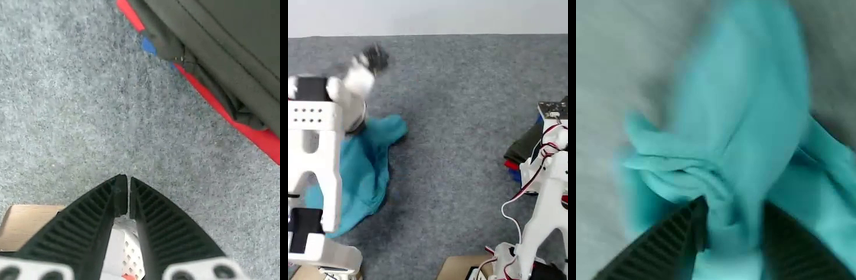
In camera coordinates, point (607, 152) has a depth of twenty-three centimetres.
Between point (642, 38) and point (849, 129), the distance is thirteen centimetres.
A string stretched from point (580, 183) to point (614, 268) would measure sixteen centimetres.
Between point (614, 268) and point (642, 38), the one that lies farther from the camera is point (642, 38).
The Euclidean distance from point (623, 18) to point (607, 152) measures eight centimetres.
